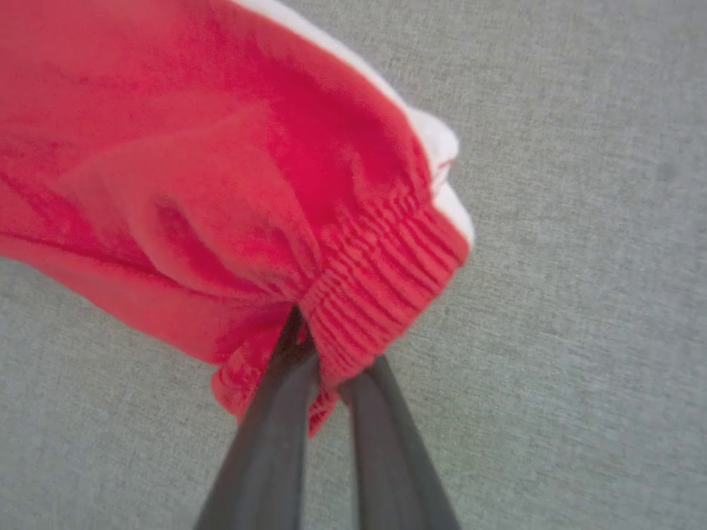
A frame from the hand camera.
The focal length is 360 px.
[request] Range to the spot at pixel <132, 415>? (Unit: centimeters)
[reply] The depth is 14.7 cm.
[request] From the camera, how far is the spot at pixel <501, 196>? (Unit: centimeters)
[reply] That's 14.8 cm.
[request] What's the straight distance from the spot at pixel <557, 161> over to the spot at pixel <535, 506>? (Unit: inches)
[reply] Around 5.0 in, point to point.
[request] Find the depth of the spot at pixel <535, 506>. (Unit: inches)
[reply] Approximately 5.2 in.
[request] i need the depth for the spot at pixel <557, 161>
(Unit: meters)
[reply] It's roughly 0.150 m from the lens.
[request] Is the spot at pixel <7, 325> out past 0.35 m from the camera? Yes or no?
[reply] no
